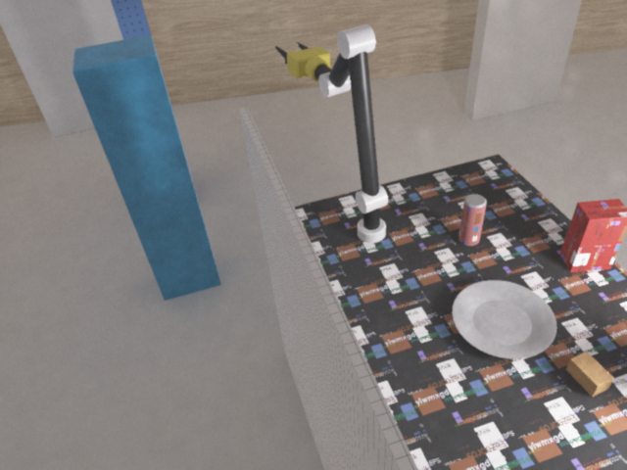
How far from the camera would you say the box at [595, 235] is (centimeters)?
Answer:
118 centimetres
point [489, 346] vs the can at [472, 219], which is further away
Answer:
the can at [472, 219]
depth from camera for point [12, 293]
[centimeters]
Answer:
230 centimetres
